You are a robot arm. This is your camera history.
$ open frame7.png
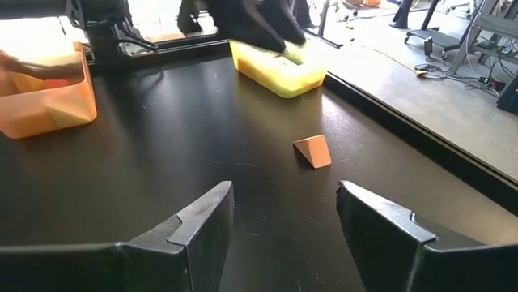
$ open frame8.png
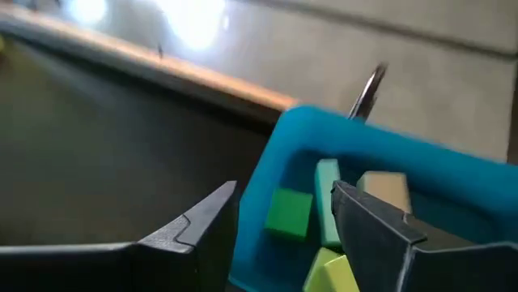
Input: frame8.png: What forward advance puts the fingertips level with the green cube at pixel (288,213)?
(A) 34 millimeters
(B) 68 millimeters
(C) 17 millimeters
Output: (B) 68 millimeters
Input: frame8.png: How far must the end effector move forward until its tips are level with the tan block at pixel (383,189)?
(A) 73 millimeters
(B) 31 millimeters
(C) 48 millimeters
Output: (A) 73 millimeters
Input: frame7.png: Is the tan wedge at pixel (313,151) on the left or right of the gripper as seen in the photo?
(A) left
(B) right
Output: (B) right
